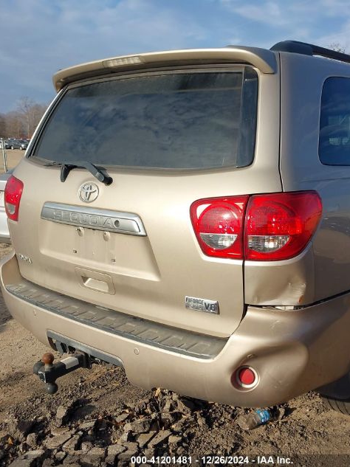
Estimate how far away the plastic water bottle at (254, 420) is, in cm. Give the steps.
Edges: (239, 425), (270, 412)
Real size ~ 20.2 cm
Size in the image = sqrt((270 - 239)**2 + (425 - 412)**2) = 34 px
Focal length ~ 470 px
Depth = focal length * real size / size in the image = 470 * 20.2 / 34 = 279.2 cm
